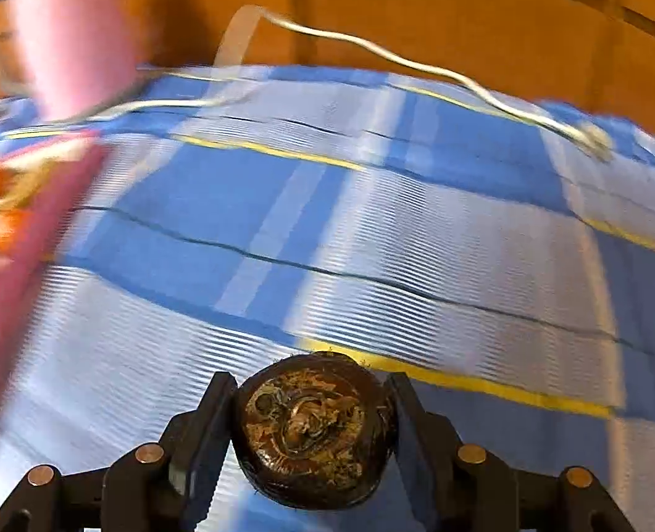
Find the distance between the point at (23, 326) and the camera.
Approximately 172mm.

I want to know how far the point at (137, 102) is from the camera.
The depth is 375mm.

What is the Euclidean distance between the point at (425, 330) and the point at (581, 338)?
I get 93mm.

